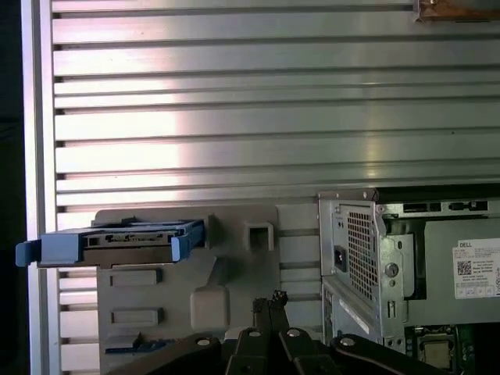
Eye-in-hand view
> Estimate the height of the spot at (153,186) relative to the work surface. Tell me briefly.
Relative to the work surface, the height of the spot at (153,186) is 0.0 centimeters.
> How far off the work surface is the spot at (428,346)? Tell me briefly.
Relative to the work surface, the height of the spot at (428,346) is 2.1 centimeters.
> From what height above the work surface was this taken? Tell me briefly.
The camera is 37.7 centimeters above the work surface.
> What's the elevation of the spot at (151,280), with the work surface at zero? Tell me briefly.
The spot at (151,280) is 1.8 centimeters above the work surface.
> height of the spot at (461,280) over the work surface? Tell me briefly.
Measured up from the work surface, the spot at (461,280) is at 15.7 centimeters.
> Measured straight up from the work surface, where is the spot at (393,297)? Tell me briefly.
Measured up from the work surface, the spot at (393,297) is at 17.0 centimeters.
